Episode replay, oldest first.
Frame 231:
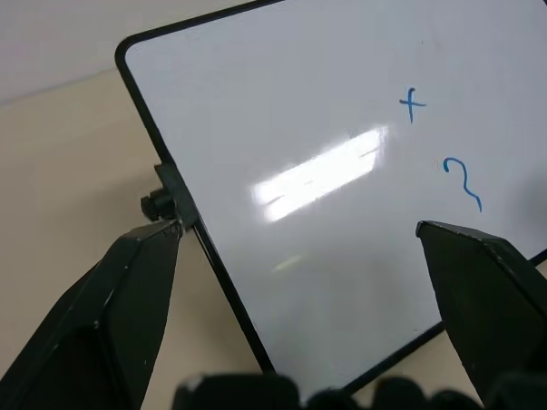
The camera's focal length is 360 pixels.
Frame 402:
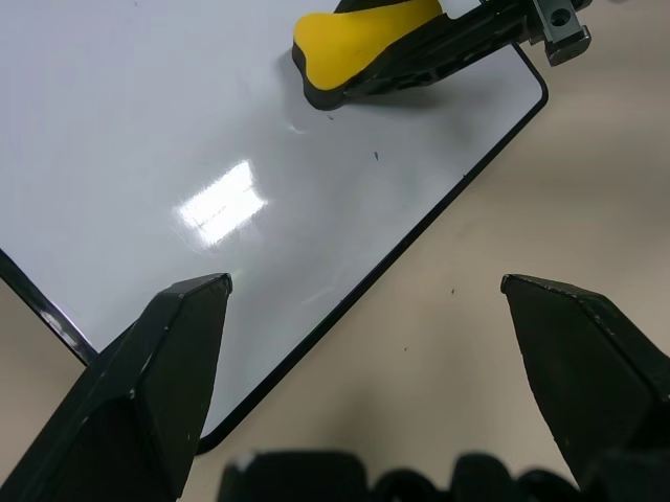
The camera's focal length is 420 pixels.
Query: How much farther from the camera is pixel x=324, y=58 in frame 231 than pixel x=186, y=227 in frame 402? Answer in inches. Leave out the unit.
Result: 1.6
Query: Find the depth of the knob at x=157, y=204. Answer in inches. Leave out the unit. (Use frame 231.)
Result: 6.0
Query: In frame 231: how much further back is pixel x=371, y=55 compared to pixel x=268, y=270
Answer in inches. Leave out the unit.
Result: 1.4
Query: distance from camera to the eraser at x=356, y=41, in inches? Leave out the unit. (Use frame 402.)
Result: 6.6
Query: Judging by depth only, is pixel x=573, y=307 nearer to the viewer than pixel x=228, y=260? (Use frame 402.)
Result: yes
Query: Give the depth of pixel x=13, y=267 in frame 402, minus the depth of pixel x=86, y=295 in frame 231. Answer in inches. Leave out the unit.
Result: 2.3
